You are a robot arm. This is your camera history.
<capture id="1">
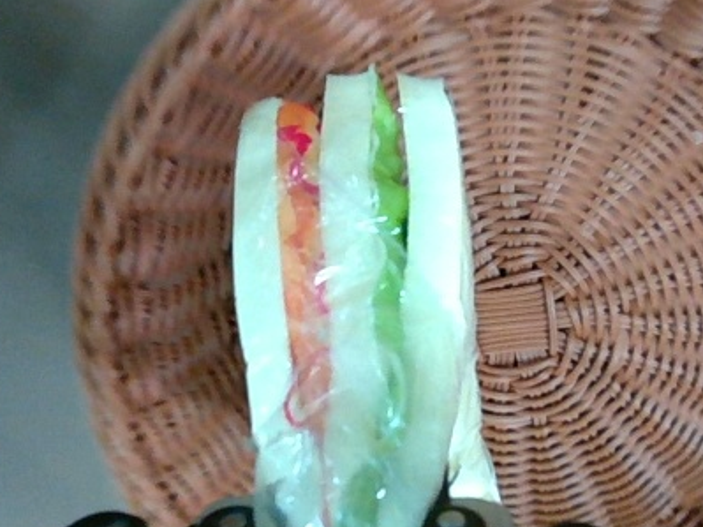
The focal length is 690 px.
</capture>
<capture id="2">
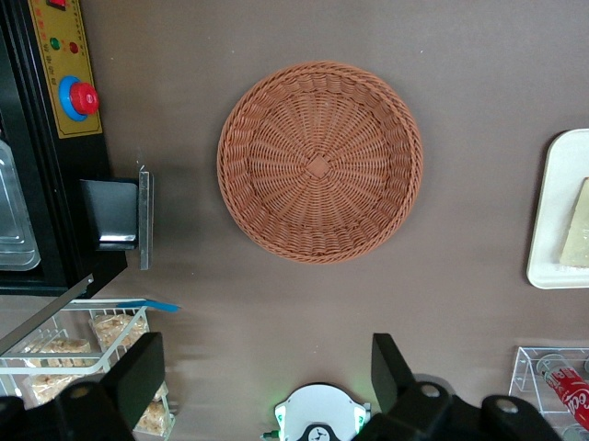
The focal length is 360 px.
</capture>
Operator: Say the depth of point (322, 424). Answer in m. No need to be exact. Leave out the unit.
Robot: 0.64
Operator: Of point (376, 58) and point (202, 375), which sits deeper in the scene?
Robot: point (202, 375)
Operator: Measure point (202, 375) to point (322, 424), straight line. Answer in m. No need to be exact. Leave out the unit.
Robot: 0.27
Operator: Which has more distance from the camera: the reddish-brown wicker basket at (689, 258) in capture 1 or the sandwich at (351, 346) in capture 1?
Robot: reddish-brown wicker basket
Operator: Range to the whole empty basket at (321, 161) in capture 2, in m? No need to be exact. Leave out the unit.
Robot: 0.55
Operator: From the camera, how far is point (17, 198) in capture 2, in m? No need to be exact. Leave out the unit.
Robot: 0.49
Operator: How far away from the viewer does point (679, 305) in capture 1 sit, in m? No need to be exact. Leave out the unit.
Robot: 0.23
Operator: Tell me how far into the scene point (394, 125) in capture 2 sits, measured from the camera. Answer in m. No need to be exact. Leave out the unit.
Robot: 0.50
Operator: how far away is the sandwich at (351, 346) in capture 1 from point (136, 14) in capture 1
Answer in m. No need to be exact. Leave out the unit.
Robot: 0.19
